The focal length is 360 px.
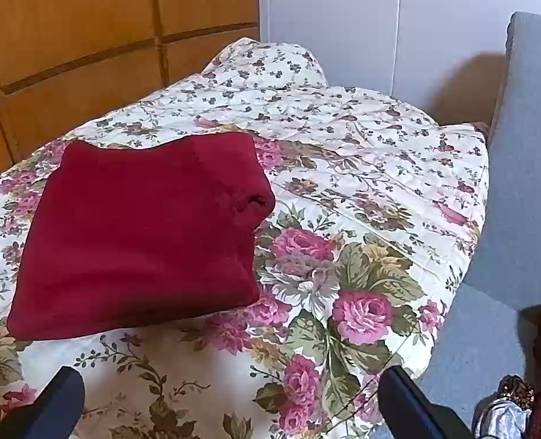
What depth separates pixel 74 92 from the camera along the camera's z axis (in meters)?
0.578

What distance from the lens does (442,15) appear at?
69.0cm

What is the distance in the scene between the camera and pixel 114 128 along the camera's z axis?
0.574 meters

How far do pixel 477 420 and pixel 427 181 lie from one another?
0.338 metres

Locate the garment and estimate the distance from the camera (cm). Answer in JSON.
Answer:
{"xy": [143, 236], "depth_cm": 26.5}

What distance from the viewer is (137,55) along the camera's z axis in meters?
0.668

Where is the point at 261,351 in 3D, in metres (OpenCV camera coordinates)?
(-0.005, 0.094, 0.246)

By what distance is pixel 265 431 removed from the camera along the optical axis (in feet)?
0.656

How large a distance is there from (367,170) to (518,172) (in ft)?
0.929

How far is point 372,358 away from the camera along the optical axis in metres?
0.251

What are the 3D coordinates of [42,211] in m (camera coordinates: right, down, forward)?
(-0.210, -0.014, 0.288)

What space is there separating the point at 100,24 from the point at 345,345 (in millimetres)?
678

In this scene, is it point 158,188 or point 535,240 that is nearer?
point 158,188

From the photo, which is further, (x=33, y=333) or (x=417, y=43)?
(x=417, y=43)

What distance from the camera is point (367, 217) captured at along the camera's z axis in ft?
1.236

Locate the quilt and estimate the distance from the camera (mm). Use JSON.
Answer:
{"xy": [346, 243], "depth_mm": 335}

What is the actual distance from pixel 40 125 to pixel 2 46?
0.569 feet

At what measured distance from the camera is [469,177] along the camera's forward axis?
1.580ft

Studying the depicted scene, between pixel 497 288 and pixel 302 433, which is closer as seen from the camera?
pixel 302 433
